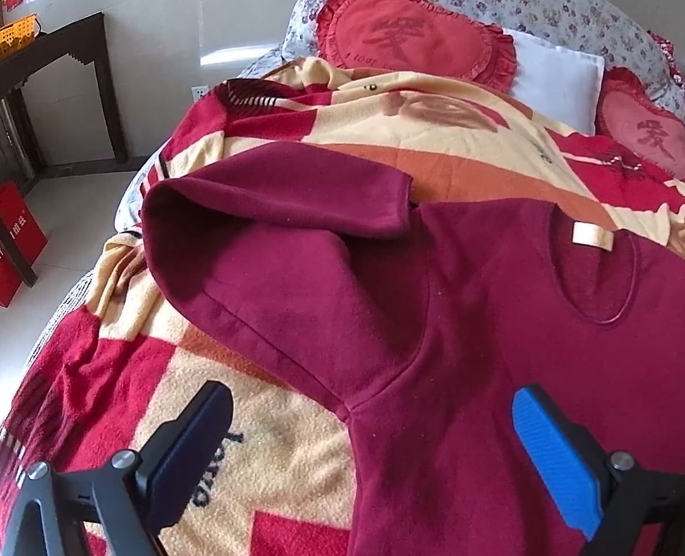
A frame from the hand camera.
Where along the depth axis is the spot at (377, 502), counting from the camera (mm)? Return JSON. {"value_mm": 156}
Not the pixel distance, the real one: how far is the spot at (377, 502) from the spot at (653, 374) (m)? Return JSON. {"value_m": 0.236}
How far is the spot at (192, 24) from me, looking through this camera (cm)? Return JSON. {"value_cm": 98.7}
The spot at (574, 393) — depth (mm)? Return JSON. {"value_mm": 193}
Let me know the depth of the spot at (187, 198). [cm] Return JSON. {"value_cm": 22.2}
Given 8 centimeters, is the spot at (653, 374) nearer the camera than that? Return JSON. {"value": false}
